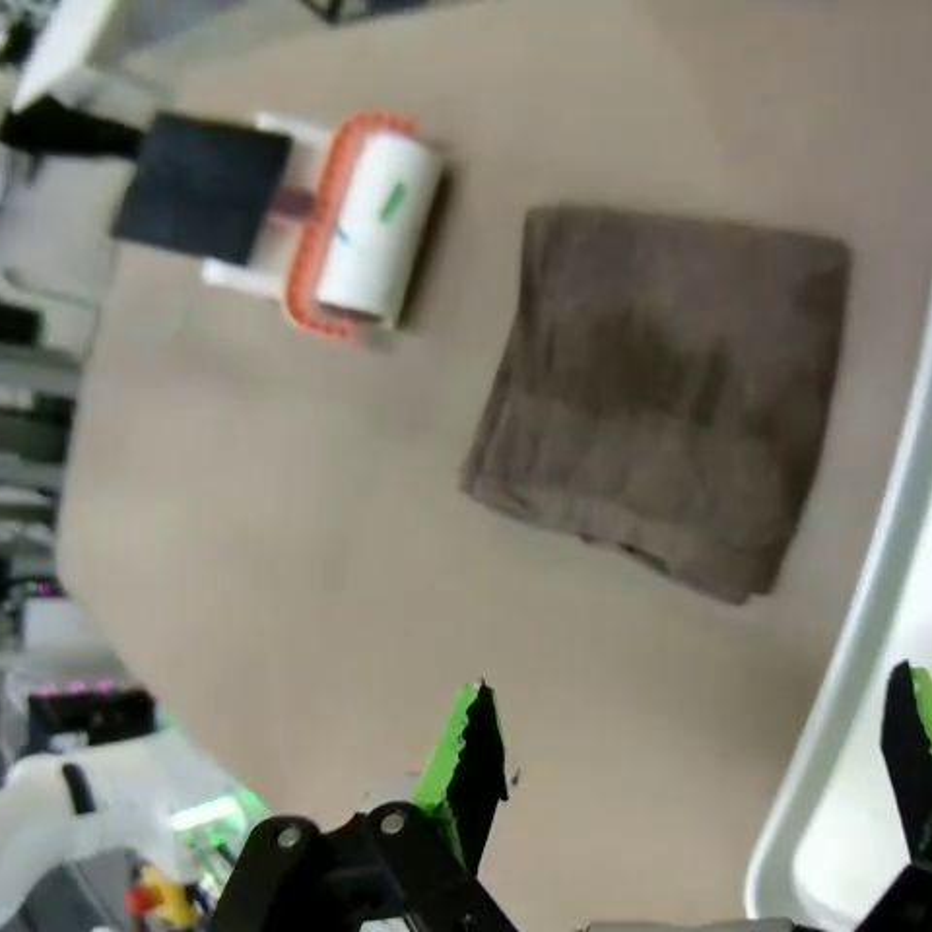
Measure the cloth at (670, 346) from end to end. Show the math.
Actual size ≈ 15.4 cm
Edges: (619, 547), (702, 221)
Size in the image = √((702 - 619)² + (547 - 221)²) = 336 px
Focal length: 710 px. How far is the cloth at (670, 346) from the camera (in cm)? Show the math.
Depth = focal length × actual size / size in the image = 710 × 15.4 / 336 = 32.5 cm
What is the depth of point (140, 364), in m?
0.576
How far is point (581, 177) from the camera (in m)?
0.349
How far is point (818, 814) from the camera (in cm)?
26.2
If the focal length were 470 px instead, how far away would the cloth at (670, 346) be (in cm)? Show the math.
Depth = focal length × actual size / size in the image = 470 × 15.4 / 336 = 21.5 cm
